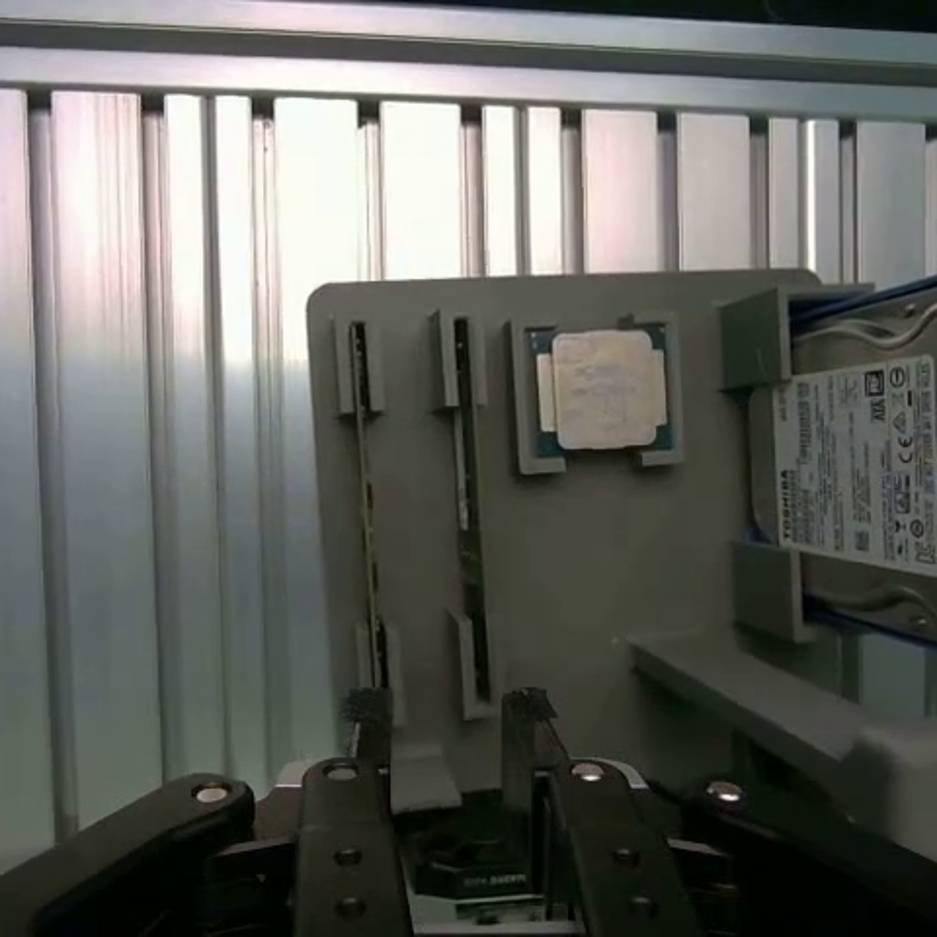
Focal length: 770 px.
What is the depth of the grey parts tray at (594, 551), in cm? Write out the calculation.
Real size ≈ 16.5 cm
Edges: (325, 538), (744, 526)
Apparent size = √((744 − 325)² + (538 − 526)²) = 419 px
Distance from the camera = focal length × real size ÷ apparent size = 770 × 16.5 ÷ 419 = 30.3 cm
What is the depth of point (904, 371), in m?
0.217
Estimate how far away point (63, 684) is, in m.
0.281
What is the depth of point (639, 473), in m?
0.298
